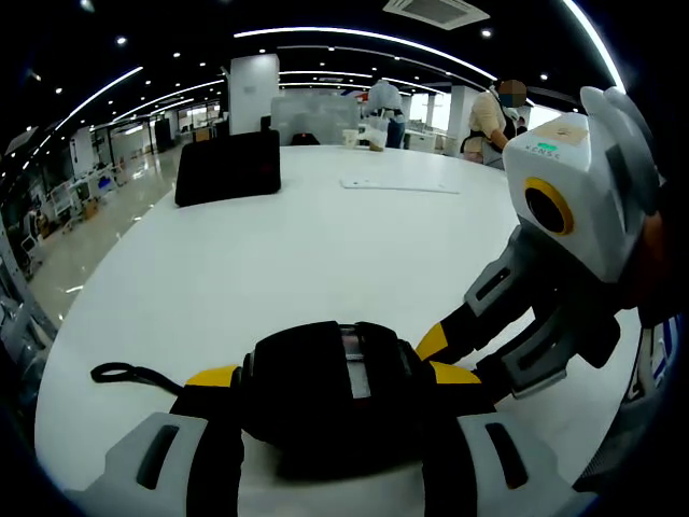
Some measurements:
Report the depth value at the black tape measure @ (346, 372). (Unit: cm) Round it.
7 cm.

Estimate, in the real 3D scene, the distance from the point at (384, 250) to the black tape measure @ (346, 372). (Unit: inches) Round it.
9 in.

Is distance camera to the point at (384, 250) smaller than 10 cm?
No.

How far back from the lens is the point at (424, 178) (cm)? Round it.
58 cm.

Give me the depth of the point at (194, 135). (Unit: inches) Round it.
151 in.

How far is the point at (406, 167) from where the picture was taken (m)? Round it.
0.67 m.

